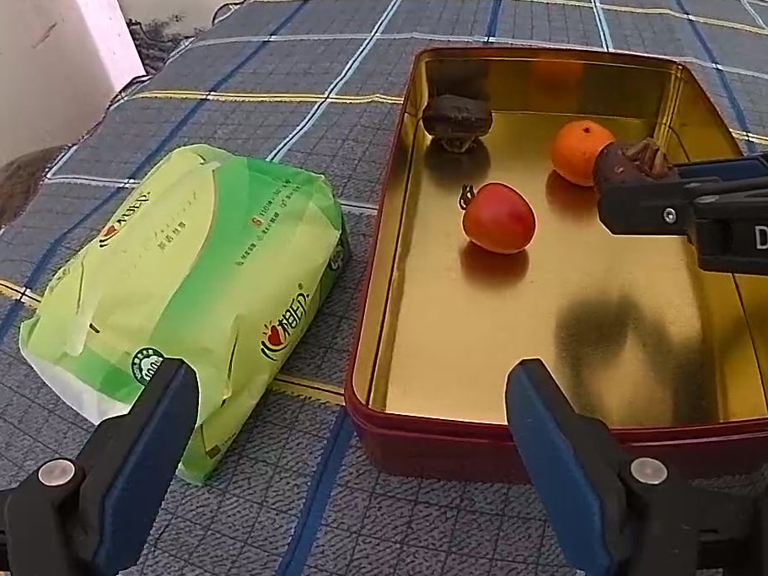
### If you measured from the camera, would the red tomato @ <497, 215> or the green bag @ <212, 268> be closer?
The green bag.

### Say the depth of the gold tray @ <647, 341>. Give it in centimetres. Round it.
Roughly 20 centimetres.

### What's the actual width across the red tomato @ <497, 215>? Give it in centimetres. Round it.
Roughly 3 centimetres.

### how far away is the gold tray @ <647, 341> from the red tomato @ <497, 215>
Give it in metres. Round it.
Roughly 0.09 metres.

